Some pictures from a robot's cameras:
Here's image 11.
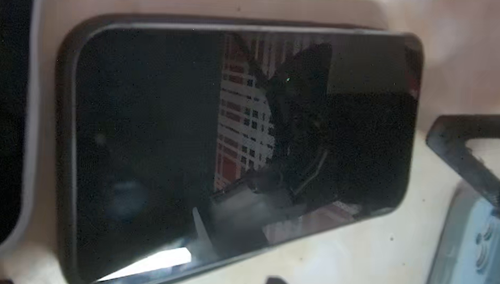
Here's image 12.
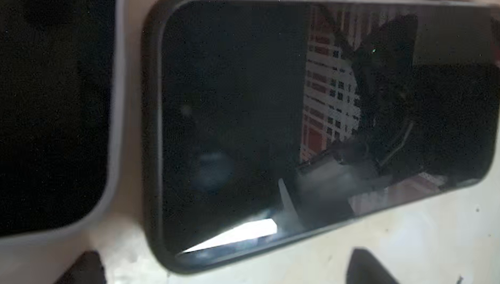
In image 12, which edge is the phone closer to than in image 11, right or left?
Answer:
Right.
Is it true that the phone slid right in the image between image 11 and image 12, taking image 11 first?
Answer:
Yes.
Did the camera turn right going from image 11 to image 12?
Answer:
No.
